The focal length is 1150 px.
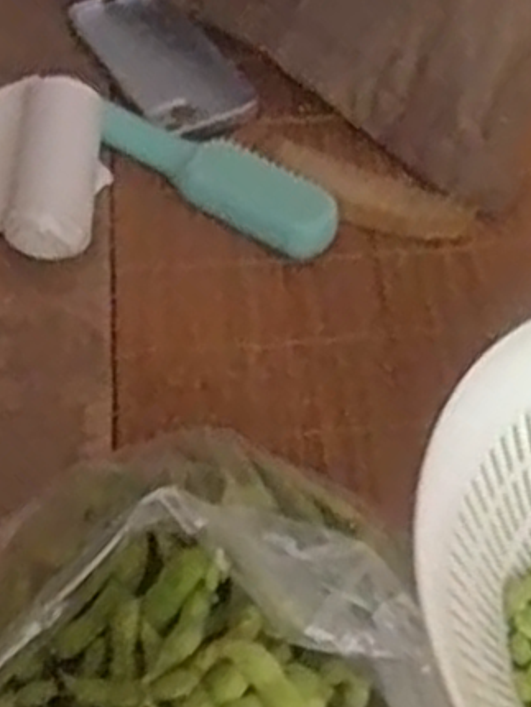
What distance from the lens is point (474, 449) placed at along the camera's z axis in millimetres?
491

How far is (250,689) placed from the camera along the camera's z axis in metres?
0.450

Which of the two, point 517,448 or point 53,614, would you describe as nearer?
point 53,614

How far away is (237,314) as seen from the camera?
2.109 feet

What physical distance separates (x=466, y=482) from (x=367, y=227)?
230mm

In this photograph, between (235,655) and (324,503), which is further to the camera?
(324,503)

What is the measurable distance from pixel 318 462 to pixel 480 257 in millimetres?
169

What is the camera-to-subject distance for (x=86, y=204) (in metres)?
0.664

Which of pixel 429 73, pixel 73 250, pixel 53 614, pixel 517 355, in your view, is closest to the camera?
pixel 53 614

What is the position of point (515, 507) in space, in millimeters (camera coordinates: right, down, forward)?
(114, 70, 522)

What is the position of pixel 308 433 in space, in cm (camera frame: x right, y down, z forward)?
(2.2, 4.1, 59.6)

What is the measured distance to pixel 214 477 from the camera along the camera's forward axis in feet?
1.612

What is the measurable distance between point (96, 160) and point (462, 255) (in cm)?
22.3

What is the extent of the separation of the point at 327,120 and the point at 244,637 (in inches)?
15.20

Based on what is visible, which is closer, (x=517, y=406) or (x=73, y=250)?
(x=517, y=406)

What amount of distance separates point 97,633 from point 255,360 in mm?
201

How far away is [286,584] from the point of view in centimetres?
45.5

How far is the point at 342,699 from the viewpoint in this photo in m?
0.463

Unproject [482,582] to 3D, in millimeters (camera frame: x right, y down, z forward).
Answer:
(93, 98, 493)

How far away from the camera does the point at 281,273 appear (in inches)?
25.97

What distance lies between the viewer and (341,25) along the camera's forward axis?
74.5 centimetres

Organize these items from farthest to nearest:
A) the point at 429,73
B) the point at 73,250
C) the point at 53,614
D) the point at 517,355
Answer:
the point at 429,73 → the point at 73,250 → the point at 517,355 → the point at 53,614

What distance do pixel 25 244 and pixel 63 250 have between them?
2.1 centimetres
